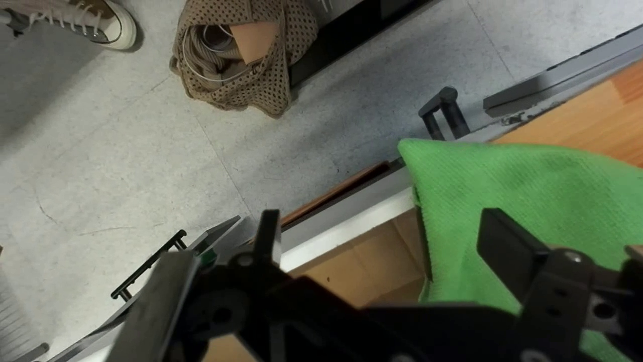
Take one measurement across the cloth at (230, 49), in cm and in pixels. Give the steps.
Physical size ≈ 26.2 cm
Endpoints: (174, 41), (297, 60)
Apparent size = √((297 − 174)² + (60 − 41)²) = 124 px
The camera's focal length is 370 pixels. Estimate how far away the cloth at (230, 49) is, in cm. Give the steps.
Distance = focal length × physical size ÷ apparent size = 370 × 26.2 ÷ 124 = 78.2 cm
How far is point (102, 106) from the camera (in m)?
0.919
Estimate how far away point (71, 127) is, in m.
0.940
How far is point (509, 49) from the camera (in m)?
0.727
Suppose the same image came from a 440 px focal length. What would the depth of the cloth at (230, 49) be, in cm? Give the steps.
Distance = focal length × physical size ÷ apparent size = 440 × 26.2 ÷ 124 = 93.0 cm
